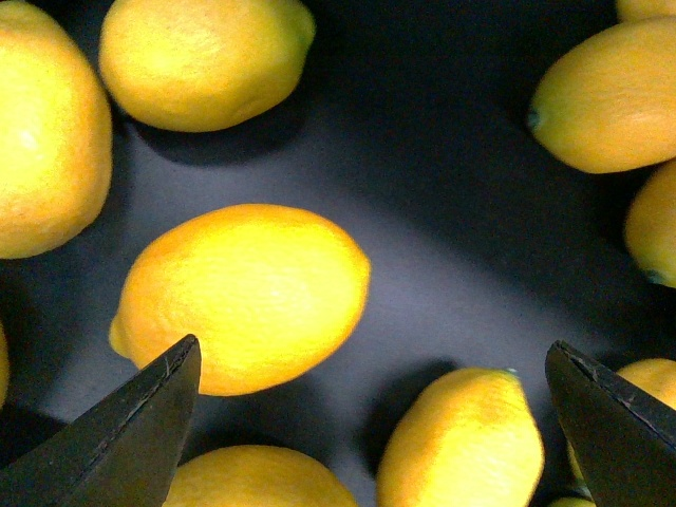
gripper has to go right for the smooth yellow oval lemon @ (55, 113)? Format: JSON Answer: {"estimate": false}
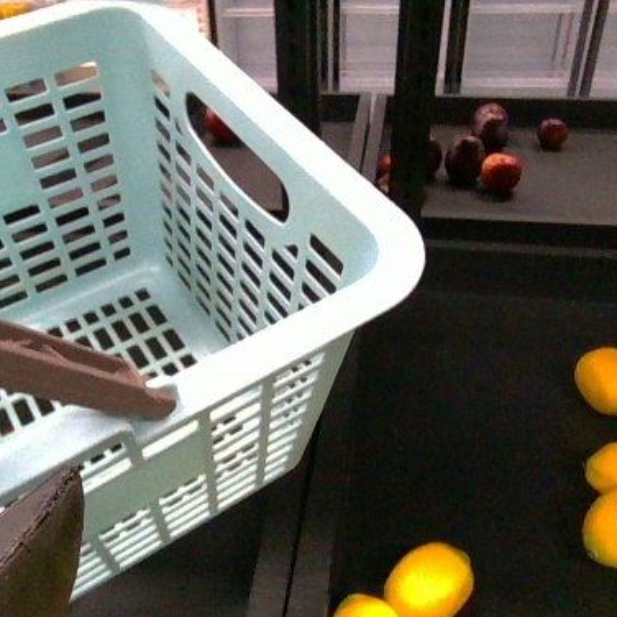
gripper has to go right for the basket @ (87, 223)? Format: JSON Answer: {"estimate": false}
